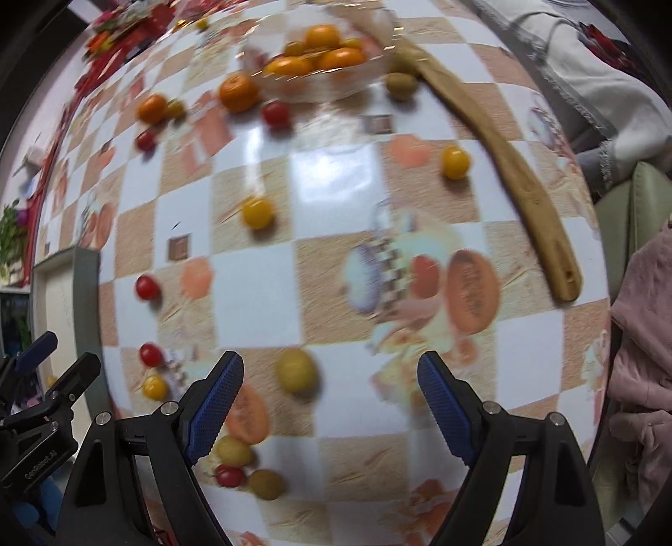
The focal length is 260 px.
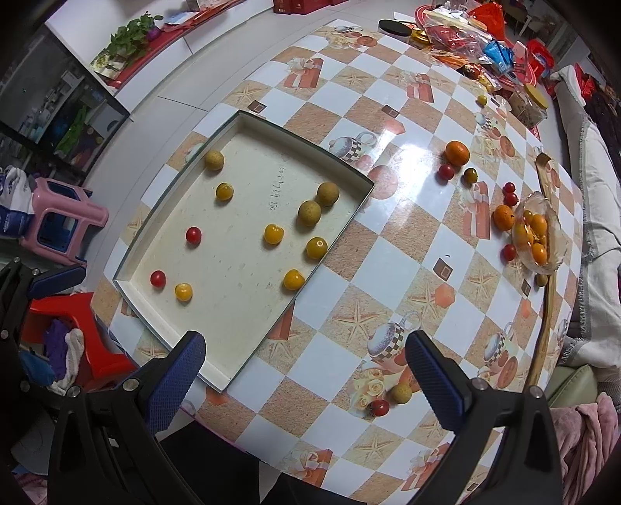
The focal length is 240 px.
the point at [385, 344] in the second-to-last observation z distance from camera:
15 centimeters
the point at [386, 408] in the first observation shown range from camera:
15 centimeters
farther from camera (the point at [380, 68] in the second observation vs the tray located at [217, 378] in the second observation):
the point at [380, 68] in the second observation
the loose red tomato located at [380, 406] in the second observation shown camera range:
23 centimeters
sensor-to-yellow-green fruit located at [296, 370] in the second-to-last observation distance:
14 centimeters
